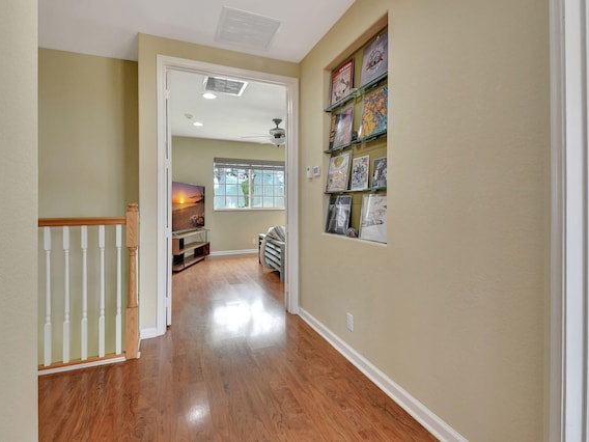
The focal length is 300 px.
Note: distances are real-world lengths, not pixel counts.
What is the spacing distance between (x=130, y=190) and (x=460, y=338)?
3.15m

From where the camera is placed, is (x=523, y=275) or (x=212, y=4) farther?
(x=212, y=4)

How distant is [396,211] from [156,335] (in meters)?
2.23

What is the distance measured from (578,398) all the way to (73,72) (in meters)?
4.12

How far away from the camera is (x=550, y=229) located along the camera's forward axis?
3.28ft

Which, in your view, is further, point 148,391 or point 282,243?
point 282,243

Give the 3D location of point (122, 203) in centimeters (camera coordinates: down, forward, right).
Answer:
(-18, 312, -177)

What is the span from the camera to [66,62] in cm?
289

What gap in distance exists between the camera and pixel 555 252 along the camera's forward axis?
975 millimetres

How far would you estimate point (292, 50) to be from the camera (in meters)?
2.79

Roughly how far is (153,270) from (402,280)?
2059 millimetres

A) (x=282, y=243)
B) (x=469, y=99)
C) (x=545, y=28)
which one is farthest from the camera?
(x=282, y=243)

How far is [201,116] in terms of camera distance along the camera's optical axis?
16.7ft

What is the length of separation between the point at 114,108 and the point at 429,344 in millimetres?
3417

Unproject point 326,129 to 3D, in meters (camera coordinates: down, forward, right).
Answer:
(-0.79, 2.61, 0.27)

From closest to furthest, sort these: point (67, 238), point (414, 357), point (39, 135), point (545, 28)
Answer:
point (545, 28) → point (414, 357) → point (67, 238) → point (39, 135)

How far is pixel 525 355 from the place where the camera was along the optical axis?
1093 millimetres

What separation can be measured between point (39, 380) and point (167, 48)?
8.73 ft

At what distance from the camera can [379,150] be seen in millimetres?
2104

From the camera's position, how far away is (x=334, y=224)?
2561 mm

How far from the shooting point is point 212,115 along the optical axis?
5.04m

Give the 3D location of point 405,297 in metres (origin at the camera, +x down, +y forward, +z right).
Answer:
(0.42, 1.67, 0.62)

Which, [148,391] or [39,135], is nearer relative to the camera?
[148,391]
